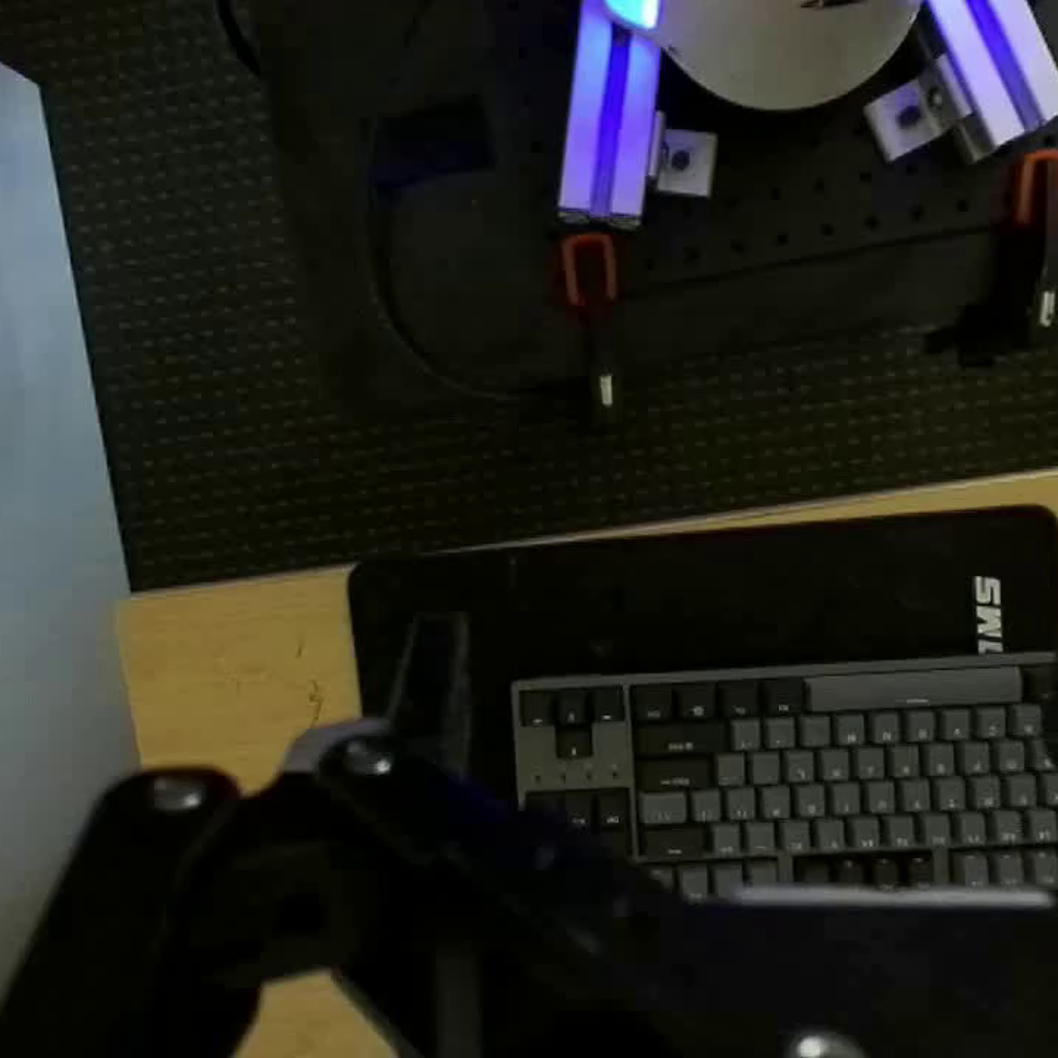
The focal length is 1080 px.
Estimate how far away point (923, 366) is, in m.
1.38
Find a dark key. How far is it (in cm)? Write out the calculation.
Pixel: (679, 773)
Edges: (638, 776), (710, 771)
Apparent span = sqrt((710 - 638)**2 + (776 - 771)**2) = 72 px
Physical span ~ 4.1 cm
Distance from the camera = focal length * physical span / apparent span = 1080 * 4.1 / 72 = 61.5 cm
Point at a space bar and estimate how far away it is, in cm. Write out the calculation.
Pixel: (935, 685)
Edges: (811, 694), (1020, 683)
Apparent span = sqrt((1020 - 811)**2 + (694 - 683)**2) = 209 px
Physical span ~ 11.6 cm
Distance from the camera = focal length * physical span / apparent span = 1080 * 11.6 / 209 = 59.9 cm
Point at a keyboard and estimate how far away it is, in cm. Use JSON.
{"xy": [810, 773], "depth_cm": 60.4}
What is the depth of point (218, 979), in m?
0.11
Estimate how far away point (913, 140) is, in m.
0.60
